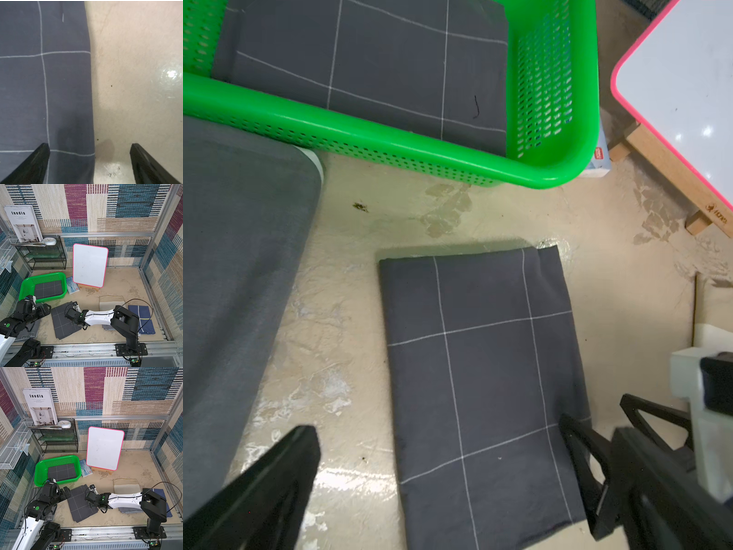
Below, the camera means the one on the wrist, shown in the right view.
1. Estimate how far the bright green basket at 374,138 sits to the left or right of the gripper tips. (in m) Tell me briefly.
About 0.059 m left, I think.
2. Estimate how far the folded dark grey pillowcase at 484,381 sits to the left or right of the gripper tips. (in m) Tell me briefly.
About 0.012 m right, I think.
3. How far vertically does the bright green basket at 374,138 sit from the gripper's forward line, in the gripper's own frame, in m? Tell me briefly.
Move 0.069 m up.
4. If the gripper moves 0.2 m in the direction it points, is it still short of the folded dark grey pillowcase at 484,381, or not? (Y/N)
N
